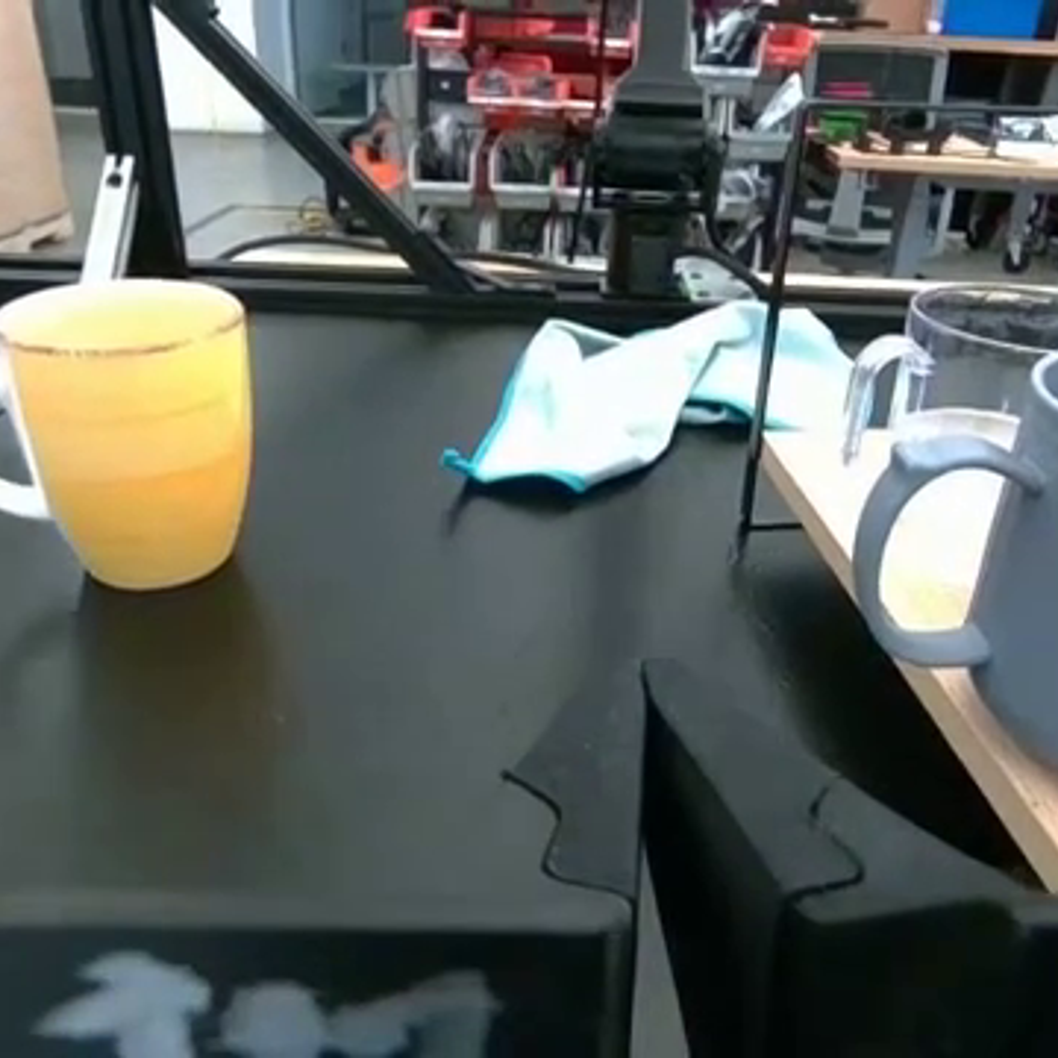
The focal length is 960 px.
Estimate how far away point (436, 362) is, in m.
0.61
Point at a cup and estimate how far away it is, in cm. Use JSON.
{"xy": [116, 371], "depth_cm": 31.4}
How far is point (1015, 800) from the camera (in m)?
0.23
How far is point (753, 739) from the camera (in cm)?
8.2
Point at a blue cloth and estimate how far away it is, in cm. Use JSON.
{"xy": [601, 398], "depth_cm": 52.1}
